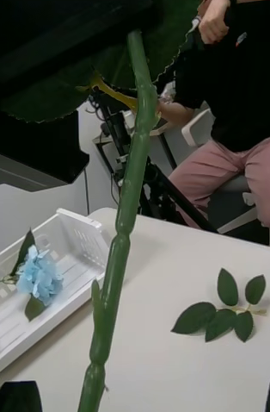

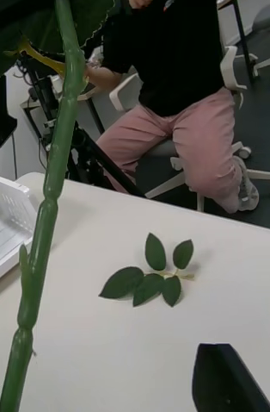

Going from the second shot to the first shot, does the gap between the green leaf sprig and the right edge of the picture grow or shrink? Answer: shrink
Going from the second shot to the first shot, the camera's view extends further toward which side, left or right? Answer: left
